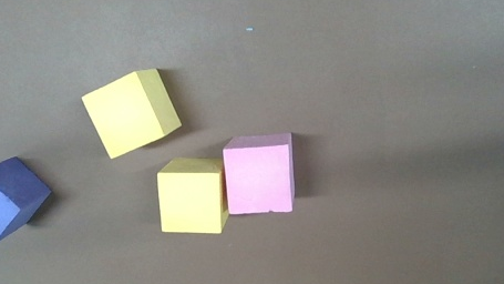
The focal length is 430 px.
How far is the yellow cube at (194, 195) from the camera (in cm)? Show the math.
Physical size ≈ 6.3 cm
Edge pixels: (158, 195), (224, 195)
Size in the image = 224 - 158 = 66 px
Depth = focal length × physical size / size in the image = 430 × 6.3 / 66 = 41.0 cm
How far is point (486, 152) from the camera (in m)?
0.419
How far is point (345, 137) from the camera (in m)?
0.433
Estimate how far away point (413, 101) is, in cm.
41.5
